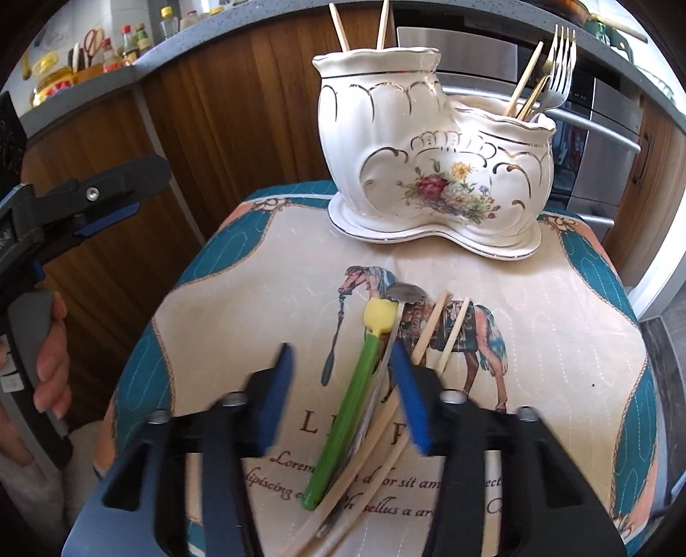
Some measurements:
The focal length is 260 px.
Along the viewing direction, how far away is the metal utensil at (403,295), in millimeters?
179 millimeters
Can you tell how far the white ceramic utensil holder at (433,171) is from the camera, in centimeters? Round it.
15 centimeters
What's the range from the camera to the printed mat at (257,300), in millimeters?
194 millimeters
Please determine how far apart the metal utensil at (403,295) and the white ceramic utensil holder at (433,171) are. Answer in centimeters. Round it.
9 centimeters
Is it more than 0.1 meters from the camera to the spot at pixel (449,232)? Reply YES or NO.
YES
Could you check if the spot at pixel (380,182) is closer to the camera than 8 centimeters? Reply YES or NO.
NO
